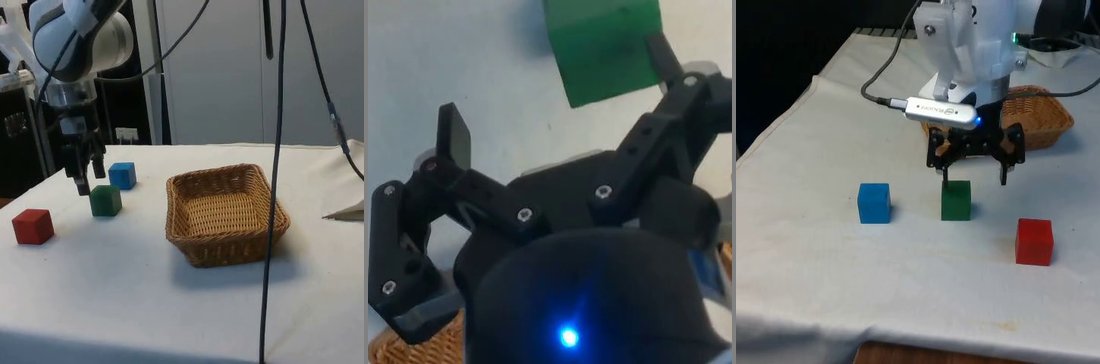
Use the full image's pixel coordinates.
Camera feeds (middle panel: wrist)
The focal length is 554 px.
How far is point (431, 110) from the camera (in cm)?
34.6
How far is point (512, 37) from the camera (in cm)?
30.9
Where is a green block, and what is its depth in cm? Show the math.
Position in the image: (601, 23)
Endpoints: (551, 44), (659, 9)
Apparent span = sqrt((659 - 551)^2 + (44 - 9)^2) = 114 px
Real span ≈ 4.8 cm
Depth = focal length * real span / apparent span = 554 * 4.8 / 114 = 23.3 cm
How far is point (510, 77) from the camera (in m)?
0.328
